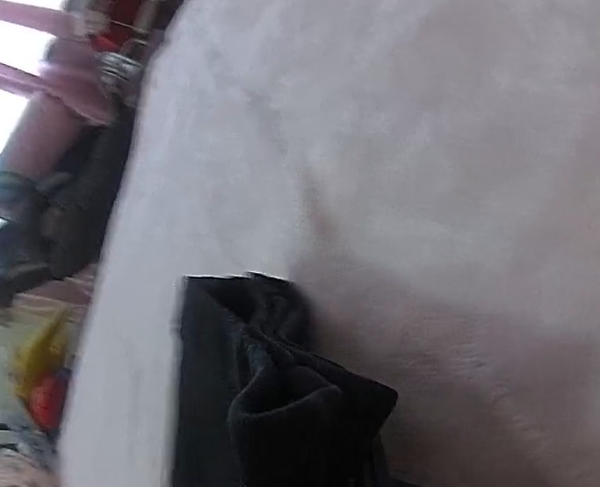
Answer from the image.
hey which is further back, the point at (140, 282) or the point at (594, 280) The point at (140, 282)
hey which is further back, the point at (558, 404) or the point at (408, 62) The point at (408, 62)
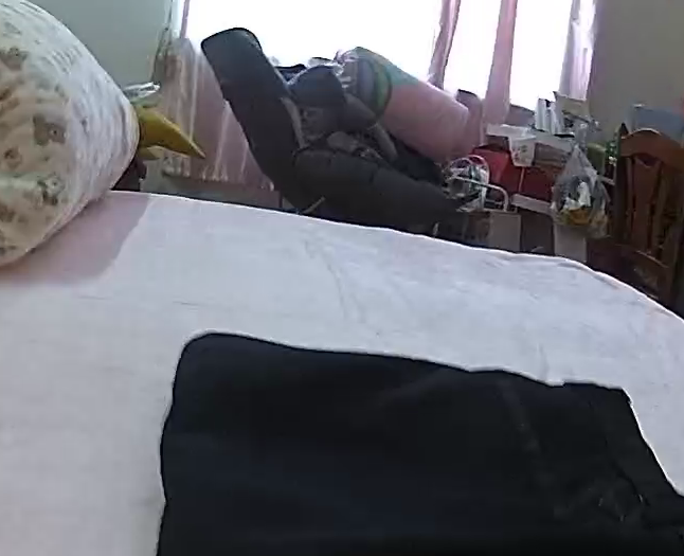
hey which is further back, the point at (108, 551) or the point at (582, 418) The point at (582, 418)
hey which is further back, the point at (12, 6) or the point at (216, 27) The point at (216, 27)
